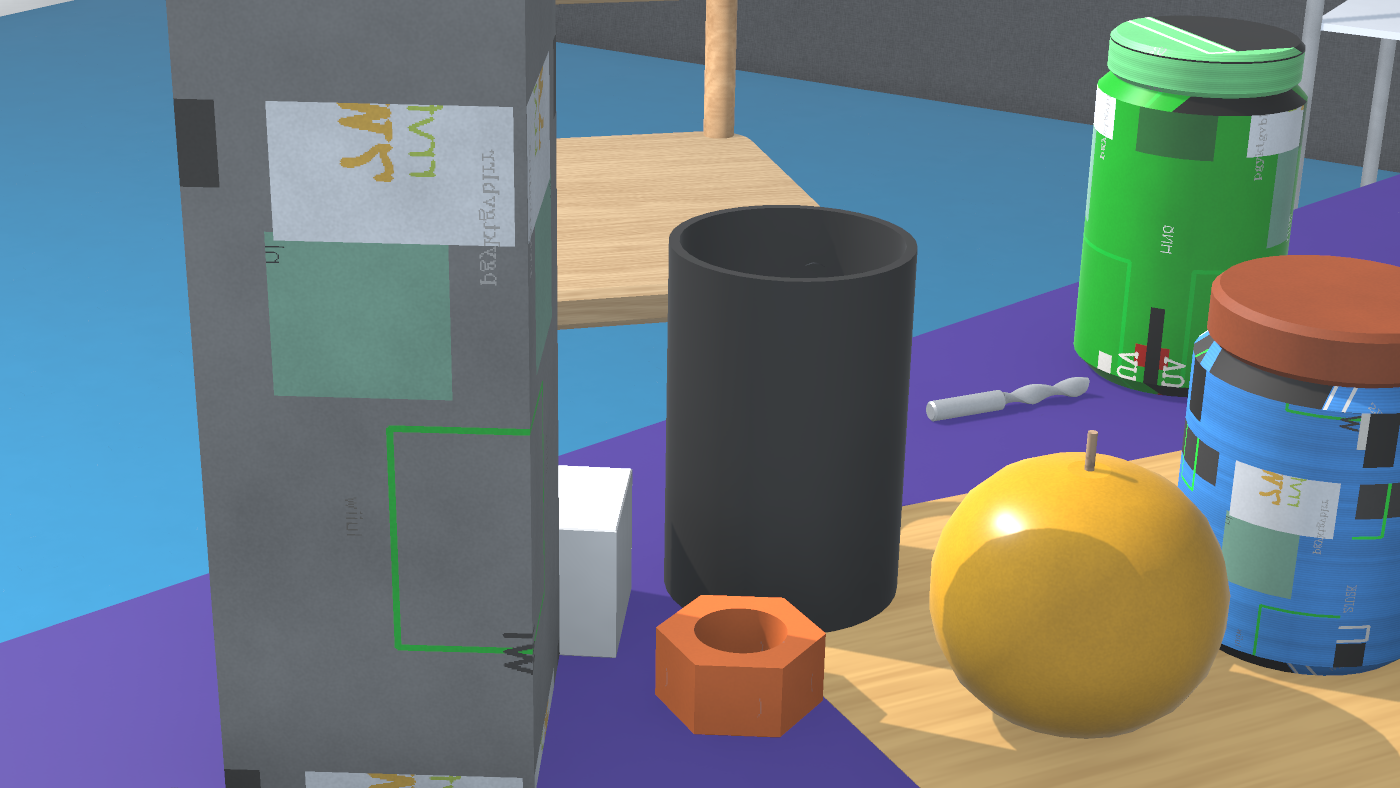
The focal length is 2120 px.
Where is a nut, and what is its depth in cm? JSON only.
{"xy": [739, 680], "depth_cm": 53.6}
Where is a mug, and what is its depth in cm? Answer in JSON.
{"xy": [788, 408], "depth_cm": 56.7}
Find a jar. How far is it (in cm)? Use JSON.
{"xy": [1183, 185], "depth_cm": 73.1}
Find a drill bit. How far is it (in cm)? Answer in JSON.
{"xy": [1002, 398], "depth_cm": 74.6}
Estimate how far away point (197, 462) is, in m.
2.35
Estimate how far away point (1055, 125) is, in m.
3.79
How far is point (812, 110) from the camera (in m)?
3.86
